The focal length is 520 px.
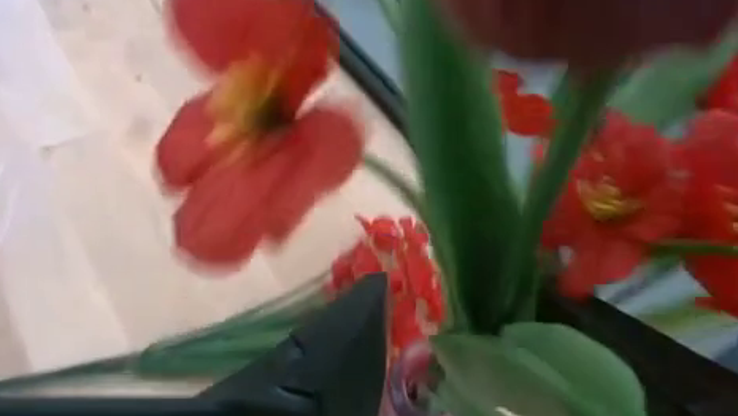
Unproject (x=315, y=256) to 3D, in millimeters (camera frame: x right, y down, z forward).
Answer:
(-37, 34, 366)

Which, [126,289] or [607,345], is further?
[126,289]

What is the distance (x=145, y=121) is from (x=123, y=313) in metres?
0.17

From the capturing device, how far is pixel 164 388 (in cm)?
30.1

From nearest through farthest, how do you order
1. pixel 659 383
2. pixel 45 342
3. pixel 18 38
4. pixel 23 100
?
1. pixel 659 383
2. pixel 45 342
3. pixel 23 100
4. pixel 18 38

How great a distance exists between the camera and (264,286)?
0.35 m

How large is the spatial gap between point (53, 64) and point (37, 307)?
0.748 ft

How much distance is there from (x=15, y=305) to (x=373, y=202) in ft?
0.77

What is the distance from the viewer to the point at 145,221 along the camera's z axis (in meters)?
0.37

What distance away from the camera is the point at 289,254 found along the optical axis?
0.36 m

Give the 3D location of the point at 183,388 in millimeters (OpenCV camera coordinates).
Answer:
(-104, 102, 302)

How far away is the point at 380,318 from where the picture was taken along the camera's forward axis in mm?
88

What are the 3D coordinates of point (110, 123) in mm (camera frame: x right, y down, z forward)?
(-200, -66, 418)

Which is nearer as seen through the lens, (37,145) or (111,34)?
(37,145)

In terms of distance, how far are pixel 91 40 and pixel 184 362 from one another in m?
0.32

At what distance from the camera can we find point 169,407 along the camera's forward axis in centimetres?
3.6

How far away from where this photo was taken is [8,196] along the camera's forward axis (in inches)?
14.38

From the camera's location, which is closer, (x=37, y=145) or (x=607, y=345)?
(x=607, y=345)

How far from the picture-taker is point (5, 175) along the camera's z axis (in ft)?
1.23

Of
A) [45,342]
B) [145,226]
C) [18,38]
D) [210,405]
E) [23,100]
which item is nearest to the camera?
[210,405]

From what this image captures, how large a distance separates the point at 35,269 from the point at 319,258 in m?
0.17

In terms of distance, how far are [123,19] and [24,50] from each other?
0.279ft

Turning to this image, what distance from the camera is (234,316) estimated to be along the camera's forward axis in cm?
33.2
